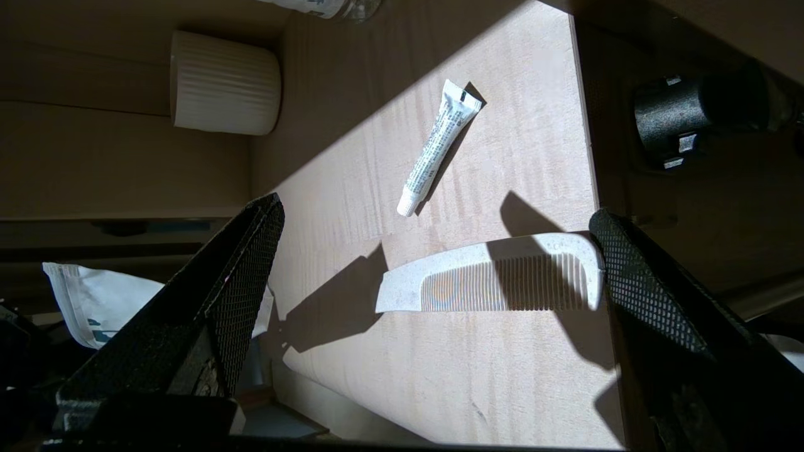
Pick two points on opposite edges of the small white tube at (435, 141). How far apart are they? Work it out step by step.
True span ≈ 6.8 cm
Endpoints: (398, 203), (466, 90)
Apparent span = √((466 - 398)² + (203 - 90)²) = 132 px
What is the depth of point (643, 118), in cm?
14.8
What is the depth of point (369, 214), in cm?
26.5
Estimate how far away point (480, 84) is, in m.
0.179
